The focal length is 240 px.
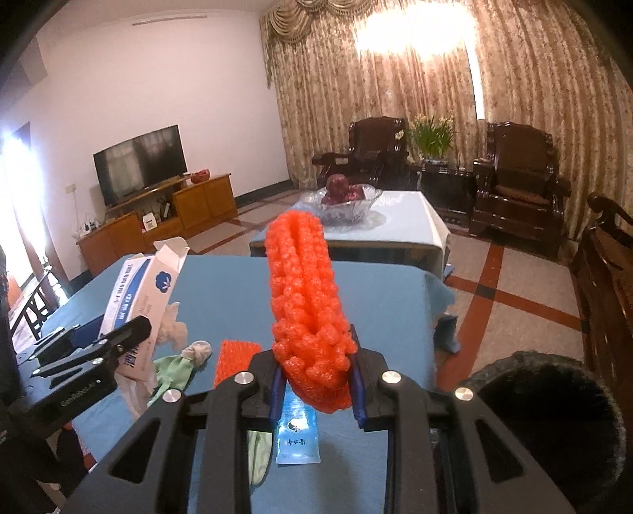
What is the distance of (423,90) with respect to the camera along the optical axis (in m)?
1.877

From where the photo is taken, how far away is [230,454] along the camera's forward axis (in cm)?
4.4

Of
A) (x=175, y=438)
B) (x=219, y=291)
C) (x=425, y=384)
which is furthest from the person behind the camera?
(x=219, y=291)

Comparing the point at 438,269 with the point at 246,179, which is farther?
the point at 246,179

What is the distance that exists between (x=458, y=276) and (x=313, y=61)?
3.377m

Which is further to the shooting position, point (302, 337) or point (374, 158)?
point (374, 158)

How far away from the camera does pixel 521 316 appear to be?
2.819ft

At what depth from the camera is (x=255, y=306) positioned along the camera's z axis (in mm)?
451

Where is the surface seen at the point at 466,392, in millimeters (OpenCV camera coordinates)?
(50, 40, 62)

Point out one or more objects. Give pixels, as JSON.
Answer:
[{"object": "glass fruit bowl", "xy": [342, 208]}]

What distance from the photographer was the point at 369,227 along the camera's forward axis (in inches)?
27.55

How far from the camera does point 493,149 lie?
1.614 m

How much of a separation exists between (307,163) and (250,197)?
1038 mm

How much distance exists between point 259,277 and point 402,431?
0.517 meters

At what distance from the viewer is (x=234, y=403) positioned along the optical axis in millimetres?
63

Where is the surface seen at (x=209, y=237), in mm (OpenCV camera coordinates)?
(-1189, -363, 2498)

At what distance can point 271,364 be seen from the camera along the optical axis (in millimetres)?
89

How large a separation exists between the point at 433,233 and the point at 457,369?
521mm
